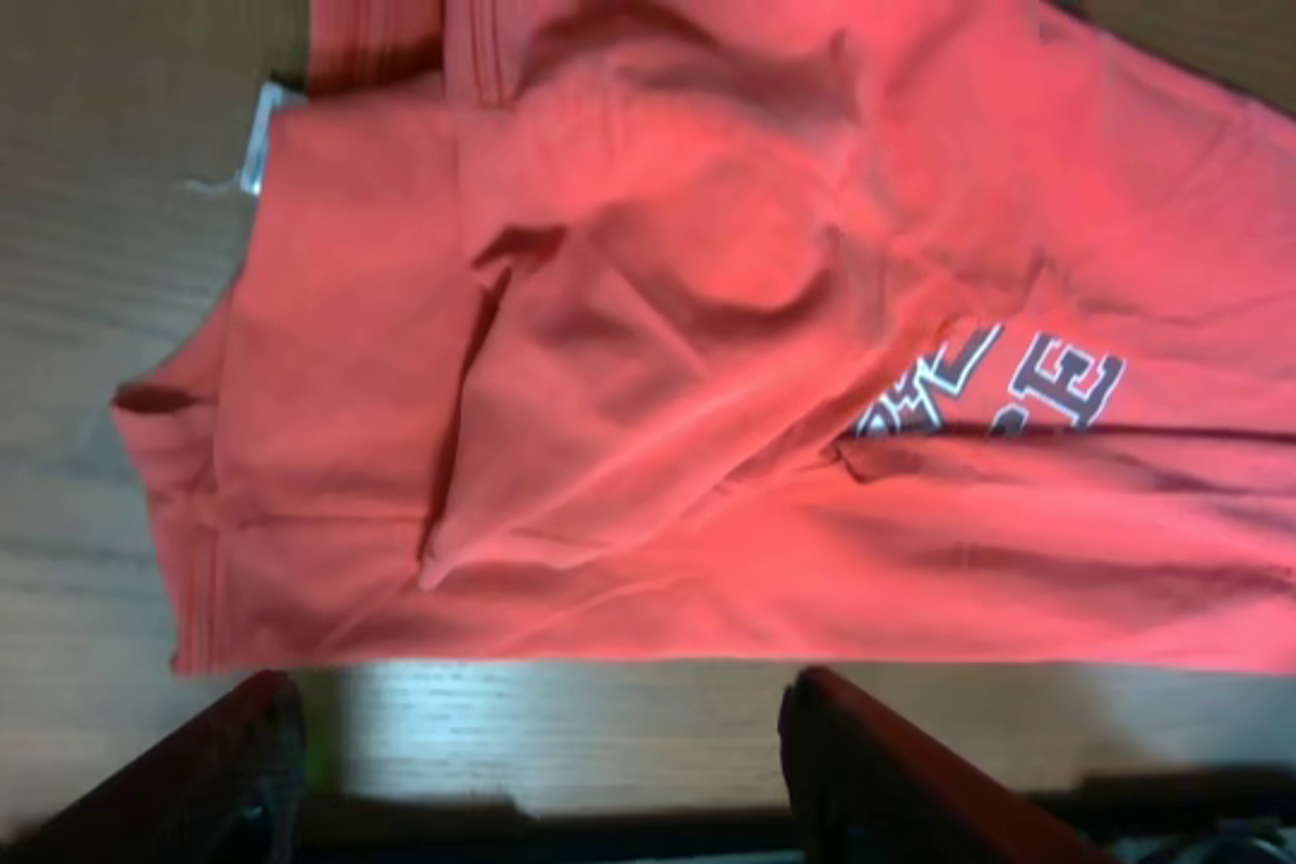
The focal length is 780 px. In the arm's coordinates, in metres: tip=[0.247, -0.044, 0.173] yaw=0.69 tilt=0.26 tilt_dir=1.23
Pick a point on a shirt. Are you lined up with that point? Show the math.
Shirt: pixel (735, 361)
Spot straight below the gripper: (424, 365)
Offset right in the picture ≈ 0.109 m
Offset up in the picture ≈ -0.002 m
Picture right, in the arm's axes = (cos(yaw), sin(yaw)) = (cos(0.69), sin(0.69)) = (0.771, 0.637)
Picture up, in the arm's axes = (-sin(yaw), cos(yaw)) = (-0.637, 0.771)
Move = offset right * picture right + offset up * picture up = 0.109 * (0.771, 0.637) + (-0.002) * (-0.637, 0.771) = (0.085, 0.068) m
Goal = tip + move = (0.247, -0.044) + (0.085, 0.068) = (0.332, 0.024) m
Distance to move = sqrt(0.085^2 + 0.068^2) = 0.109 m
Lined up (within 0.02 m)? 0.109 >= 0.02, so no
